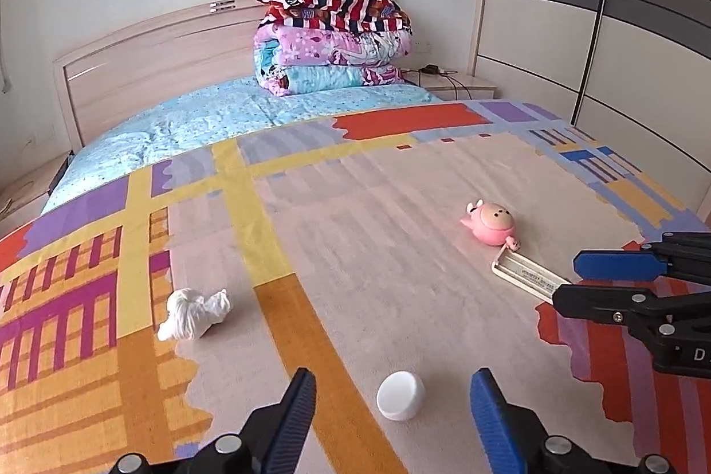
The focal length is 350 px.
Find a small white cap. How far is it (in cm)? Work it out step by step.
Location: (400, 395)
Opposite edges: (379, 386), (422, 405)
Size in pixels = sqrt((422 - 379)**2 + (405 - 386)**2) = 47 px
Actual size ~ 1.9 cm
Depth = focal length * actual size / size in pixels = 350 * 1.9 / 47 = 14.1 cm
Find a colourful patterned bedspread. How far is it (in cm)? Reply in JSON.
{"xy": [384, 219], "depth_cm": 23.2}
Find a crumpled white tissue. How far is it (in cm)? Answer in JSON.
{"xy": [193, 313], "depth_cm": 14.6}
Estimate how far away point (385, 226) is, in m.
0.23
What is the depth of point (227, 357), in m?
0.15
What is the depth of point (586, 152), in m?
0.36
